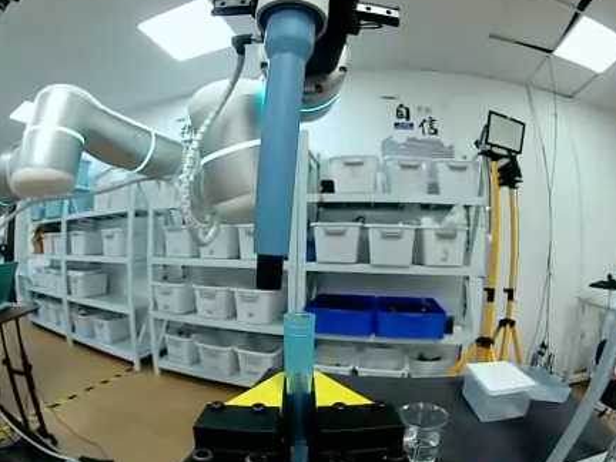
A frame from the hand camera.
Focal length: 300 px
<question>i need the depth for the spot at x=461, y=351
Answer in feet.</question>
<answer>6.2 feet</answer>
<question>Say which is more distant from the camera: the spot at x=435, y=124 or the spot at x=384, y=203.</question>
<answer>the spot at x=435, y=124</answer>
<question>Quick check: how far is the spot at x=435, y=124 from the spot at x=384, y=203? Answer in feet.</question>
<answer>3.3 feet</answer>
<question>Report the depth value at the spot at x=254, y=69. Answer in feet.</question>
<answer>7.9 feet</answer>
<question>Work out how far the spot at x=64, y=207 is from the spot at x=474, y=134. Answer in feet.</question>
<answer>13.1 feet</answer>
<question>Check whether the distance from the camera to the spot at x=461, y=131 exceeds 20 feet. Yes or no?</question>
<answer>no</answer>
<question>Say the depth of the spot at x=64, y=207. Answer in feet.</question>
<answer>8.0 feet</answer>
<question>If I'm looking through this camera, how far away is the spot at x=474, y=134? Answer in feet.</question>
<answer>7.0 feet</answer>
